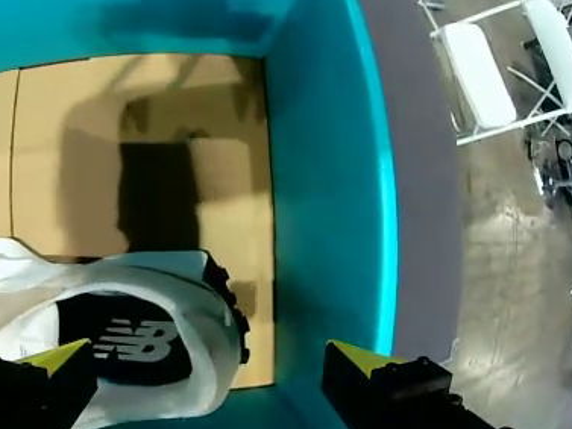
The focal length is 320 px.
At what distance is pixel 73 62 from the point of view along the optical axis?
0.661 ft

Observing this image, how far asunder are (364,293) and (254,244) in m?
0.126

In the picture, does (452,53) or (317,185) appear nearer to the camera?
(317,185)

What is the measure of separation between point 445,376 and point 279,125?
20.2 centimetres

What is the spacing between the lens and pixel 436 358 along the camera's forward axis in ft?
1.086

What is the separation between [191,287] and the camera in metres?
0.162

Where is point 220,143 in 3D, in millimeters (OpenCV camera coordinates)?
(-50, -56, 243)

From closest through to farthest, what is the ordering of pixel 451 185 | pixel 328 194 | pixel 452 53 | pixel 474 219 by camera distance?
pixel 328 194 → pixel 451 185 → pixel 452 53 → pixel 474 219

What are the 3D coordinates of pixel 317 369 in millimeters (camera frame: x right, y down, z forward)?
(23, 94, 181)

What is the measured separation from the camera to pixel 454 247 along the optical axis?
0.337m

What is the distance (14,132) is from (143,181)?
0.123m

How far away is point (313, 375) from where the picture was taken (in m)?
0.186

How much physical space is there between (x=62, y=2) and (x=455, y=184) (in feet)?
1.327

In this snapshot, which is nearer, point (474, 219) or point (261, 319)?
point (261, 319)

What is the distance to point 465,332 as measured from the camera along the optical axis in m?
1.460

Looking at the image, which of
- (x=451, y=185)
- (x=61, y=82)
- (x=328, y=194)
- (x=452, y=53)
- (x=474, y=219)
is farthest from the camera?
(x=474, y=219)

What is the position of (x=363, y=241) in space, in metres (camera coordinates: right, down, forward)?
(0.035, 0.012, 0.142)

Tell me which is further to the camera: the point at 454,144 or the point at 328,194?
the point at 454,144

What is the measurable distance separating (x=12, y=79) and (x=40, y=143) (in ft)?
0.237

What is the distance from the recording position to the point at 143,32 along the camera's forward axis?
192 mm

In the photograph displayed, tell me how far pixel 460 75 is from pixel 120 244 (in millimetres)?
1074

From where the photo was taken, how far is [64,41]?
172 millimetres

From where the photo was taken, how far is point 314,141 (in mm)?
183
